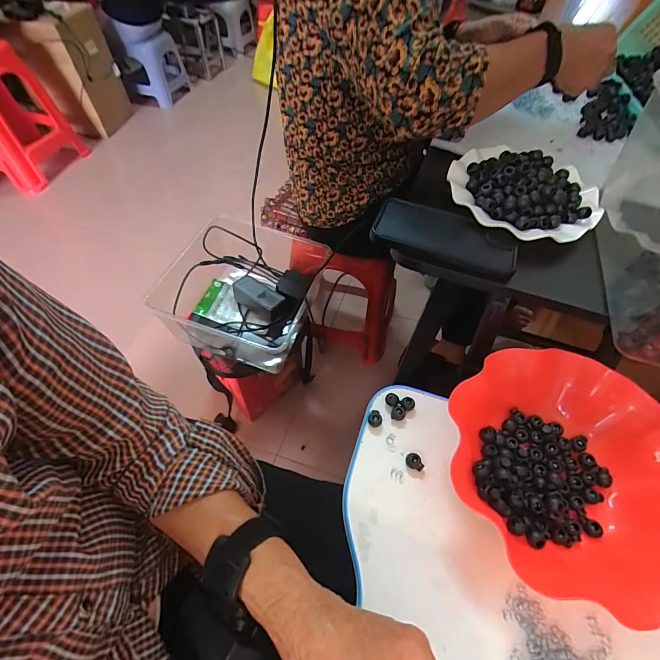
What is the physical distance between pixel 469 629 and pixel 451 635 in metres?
0.02

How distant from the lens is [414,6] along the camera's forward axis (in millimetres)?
393

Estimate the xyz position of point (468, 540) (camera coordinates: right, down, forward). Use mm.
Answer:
(129, 196, 336)

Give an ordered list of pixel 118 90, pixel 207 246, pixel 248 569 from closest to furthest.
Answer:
pixel 248 569, pixel 207 246, pixel 118 90

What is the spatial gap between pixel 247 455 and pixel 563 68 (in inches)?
24.58

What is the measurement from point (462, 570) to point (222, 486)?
0.746 ft

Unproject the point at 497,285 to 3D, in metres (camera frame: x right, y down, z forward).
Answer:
(0.188, -0.051, 0.405)

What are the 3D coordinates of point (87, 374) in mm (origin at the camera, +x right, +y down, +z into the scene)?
(-173, 32, 257)

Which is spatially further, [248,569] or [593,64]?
[593,64]

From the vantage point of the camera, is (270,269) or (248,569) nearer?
(248,569)

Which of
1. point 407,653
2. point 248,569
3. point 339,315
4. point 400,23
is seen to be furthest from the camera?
point 339,315

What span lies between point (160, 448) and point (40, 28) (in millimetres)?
2507

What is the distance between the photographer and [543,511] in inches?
13.17

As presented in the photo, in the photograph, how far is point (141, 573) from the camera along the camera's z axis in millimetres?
336

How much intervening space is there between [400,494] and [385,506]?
20 millimetres

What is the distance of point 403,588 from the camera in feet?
1.04

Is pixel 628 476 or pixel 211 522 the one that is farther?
pixel 628 476

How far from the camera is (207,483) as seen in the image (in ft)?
0.98

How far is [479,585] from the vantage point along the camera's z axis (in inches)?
12.52

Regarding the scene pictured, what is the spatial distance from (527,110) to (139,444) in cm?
73.1

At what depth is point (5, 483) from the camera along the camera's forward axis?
0.573 ft

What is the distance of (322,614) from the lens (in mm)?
228

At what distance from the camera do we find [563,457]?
0.38 metres
